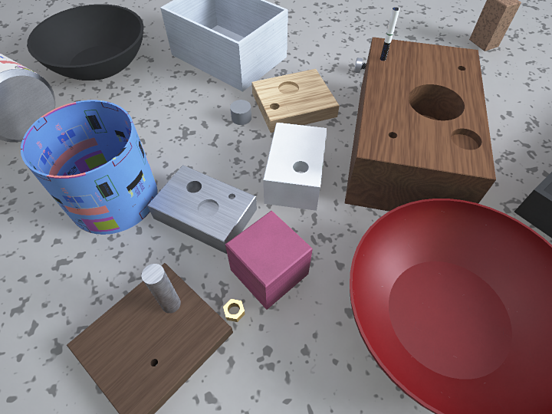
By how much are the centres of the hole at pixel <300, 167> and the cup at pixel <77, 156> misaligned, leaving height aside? Approx. 15.4 centimeters.
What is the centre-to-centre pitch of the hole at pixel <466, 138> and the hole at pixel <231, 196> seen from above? Approx. 17.5 centimeters.
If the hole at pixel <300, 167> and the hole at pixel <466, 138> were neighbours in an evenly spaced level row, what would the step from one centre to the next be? Approx. 12.0 centimeters.
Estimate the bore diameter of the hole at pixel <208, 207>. Approx. 1.6 centimeters.
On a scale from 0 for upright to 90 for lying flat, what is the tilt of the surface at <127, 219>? Approx. 2°.
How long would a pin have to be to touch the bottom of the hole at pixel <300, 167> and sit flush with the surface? Approx. 1.3 centimeters.
